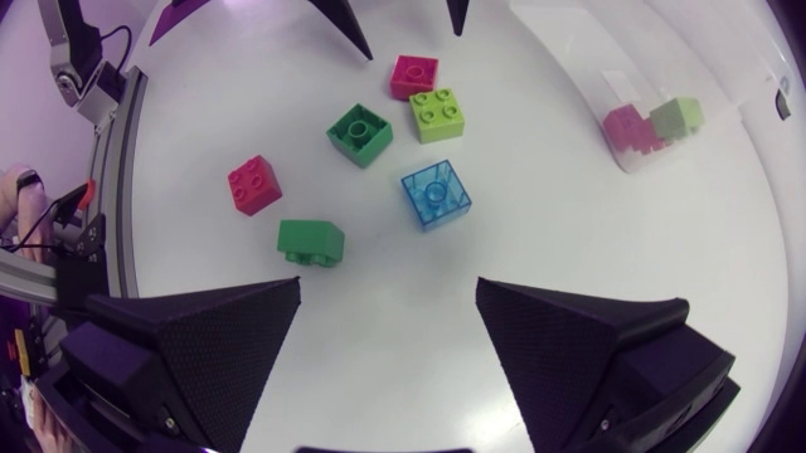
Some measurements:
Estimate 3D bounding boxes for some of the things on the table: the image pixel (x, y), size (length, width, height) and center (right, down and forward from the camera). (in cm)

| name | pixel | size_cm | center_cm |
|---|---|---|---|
| green toy brick | [321, 243] | [3.3, 2.3, 3.1] | [-5.4, 1.3, 17.0] |
| green toy brick | [360, 135] | [3.6, 3.5, 2.4] | [-2.9, -6.1, 19.1] |
| green toy brick | [438, 116] | [3.2, 3.2, 2.3] | [2.4, -7.7, 19.1] |

